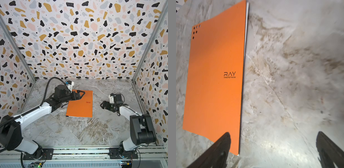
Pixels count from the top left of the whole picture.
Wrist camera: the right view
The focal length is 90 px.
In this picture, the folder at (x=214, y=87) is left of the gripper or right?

Left, I think.

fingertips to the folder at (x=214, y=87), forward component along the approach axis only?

That'd be 15.5 cm.

